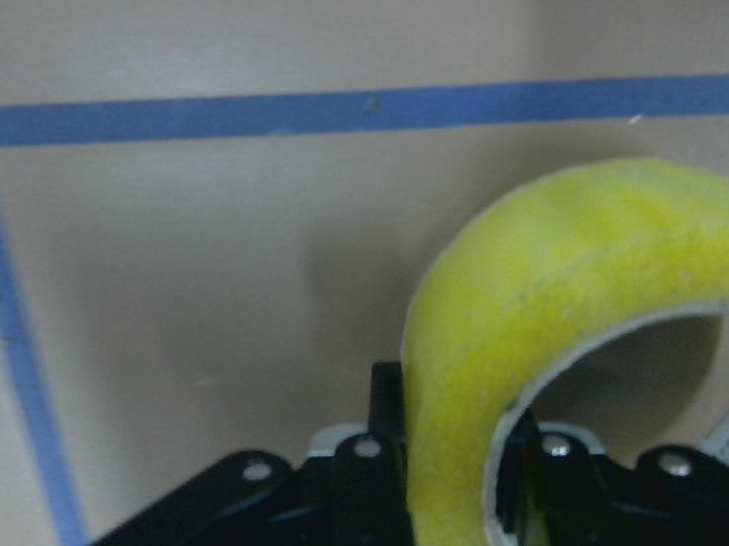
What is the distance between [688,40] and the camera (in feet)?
0.52

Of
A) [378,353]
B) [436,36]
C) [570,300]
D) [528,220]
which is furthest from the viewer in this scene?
[378,353]

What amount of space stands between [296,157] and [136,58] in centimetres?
4.8

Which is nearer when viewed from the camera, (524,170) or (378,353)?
(524,170)

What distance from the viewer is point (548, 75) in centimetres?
16.3

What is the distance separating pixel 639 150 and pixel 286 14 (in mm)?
102

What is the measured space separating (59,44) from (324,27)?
0.228ft

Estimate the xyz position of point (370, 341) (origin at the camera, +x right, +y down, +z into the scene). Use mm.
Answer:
(2, 21, 191)

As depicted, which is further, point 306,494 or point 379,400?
point 379,400

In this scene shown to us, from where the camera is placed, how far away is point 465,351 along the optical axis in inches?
4.47

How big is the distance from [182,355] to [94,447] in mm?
46

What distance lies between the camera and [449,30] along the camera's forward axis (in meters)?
0.16

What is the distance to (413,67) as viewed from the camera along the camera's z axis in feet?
0.54

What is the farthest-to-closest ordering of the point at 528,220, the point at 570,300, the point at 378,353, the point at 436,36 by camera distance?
the point at 378,353
the point at 436,36
the point at 528,220
the point at 570,300

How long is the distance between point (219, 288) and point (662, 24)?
14.2 cm

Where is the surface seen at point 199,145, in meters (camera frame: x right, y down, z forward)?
(-0.045, -0.035, 0.173)

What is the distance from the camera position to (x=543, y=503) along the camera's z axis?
3.73 inches

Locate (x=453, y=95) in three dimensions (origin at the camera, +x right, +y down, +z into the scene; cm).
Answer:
(2.4, -4.7, 16.5)

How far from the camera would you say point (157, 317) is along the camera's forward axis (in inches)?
7.54

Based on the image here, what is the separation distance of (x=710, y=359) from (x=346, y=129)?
0.13 metres

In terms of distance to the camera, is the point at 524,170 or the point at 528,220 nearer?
the point at 528,220

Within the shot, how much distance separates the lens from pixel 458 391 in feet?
0.38

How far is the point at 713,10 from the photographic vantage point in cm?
15.5
